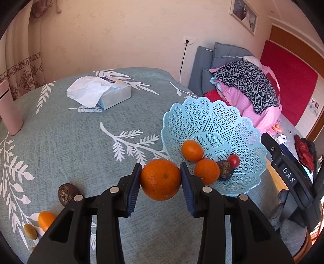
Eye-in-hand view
The estimated depth of pixel [194, 238] from the camera is 12.8cm.
Along the depth axis, the light blue lattice basket located at [213, 122] lies beyond the dark wrinkled fruit located at [225, 170] by 9.5cm.
Seen from the camera, of pixel [110, 36] and pixel [141, 175] the further one is pixel [110, 36].
The small red fruit located at [234, 160] lies at roughly 20.4cm from the camera.
In camera coordinates, pixel [246, 94] has a depth of 98.6cm.
The tissue box located at [106, 93] appears at a camera distance of 26.6cm.
